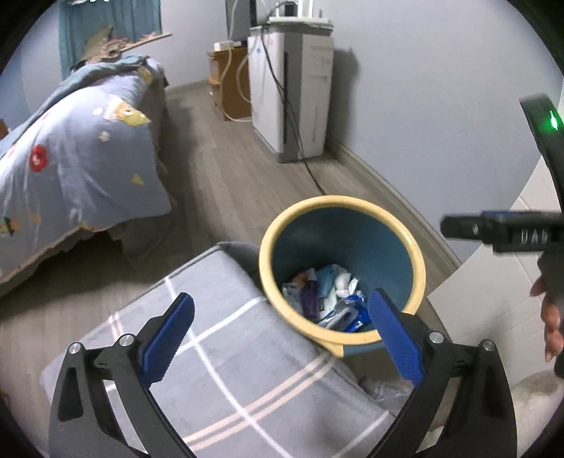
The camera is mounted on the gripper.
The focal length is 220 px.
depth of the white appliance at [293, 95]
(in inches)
27.4 inches.
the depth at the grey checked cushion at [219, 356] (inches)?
9.6 inches.
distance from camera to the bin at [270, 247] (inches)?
12.4 inches.
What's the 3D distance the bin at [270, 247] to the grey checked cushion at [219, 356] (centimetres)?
17.2 centimetres.
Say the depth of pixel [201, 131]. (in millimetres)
1188 millimetres.
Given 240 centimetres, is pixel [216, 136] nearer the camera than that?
Yep.
